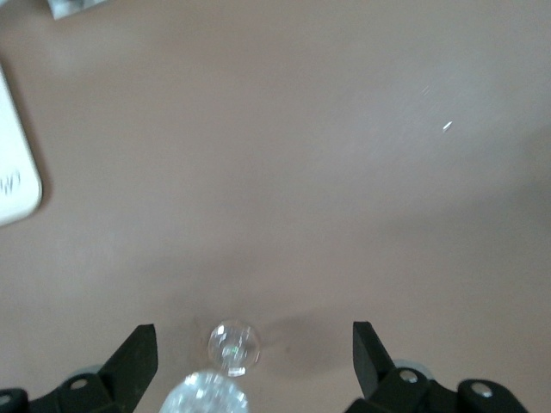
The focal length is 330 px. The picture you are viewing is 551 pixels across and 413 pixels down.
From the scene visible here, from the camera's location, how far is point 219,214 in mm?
421

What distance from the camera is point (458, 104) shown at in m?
0.40

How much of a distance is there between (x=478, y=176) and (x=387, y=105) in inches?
5.47

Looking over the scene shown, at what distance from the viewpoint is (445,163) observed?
40.1 cm

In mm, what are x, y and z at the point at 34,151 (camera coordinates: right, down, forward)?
(-318, -75, 432)

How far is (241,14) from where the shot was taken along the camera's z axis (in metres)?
0.41

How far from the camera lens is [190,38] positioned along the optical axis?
414 millimetres

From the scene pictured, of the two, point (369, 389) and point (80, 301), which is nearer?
point (369, 389)

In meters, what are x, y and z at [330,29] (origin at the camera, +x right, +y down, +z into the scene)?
(0.064, -0.217, 0.403)

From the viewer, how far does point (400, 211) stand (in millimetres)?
406

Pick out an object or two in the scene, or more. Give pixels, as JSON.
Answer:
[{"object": "glass", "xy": [232, 347]}]

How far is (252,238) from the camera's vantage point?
0.42 metres

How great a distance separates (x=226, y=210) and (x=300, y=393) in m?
0.25

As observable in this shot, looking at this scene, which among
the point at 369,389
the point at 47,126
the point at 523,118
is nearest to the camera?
the point at 369,389

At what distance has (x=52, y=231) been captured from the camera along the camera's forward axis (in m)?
0.44

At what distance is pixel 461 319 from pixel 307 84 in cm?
34.5

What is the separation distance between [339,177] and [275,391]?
285 mm

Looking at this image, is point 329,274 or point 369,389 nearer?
point 369,389
